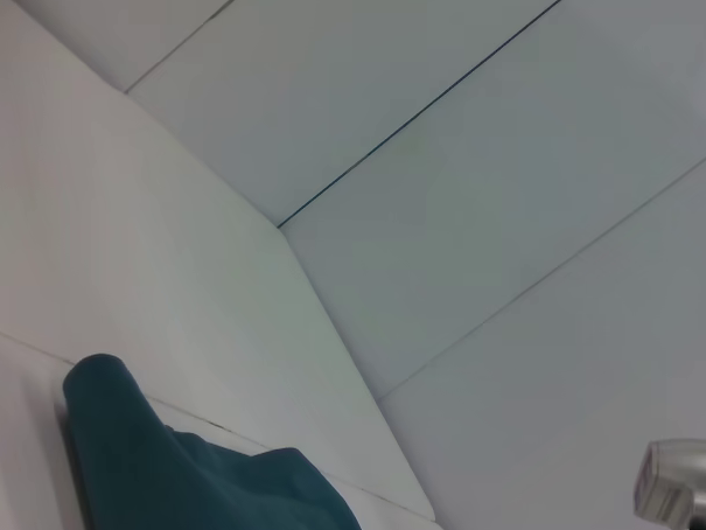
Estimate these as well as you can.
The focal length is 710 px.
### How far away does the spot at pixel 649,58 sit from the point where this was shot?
Roughly 104.2 centimeters.

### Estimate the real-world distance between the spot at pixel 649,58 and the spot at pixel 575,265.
Approximately 32.6 centimeters.

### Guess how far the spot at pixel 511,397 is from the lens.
It's roughly 95.7 centimeters from the lens.

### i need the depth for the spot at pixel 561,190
Its depth is about 103.2 centimeters.

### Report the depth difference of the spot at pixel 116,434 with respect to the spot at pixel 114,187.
I'd say -33.5 centimeters.

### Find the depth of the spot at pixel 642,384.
88.2 centimeters from the camera.

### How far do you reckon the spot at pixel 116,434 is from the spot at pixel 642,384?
70.5 centimeters

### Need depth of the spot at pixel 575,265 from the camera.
Estimated at 98.3 centimeters.

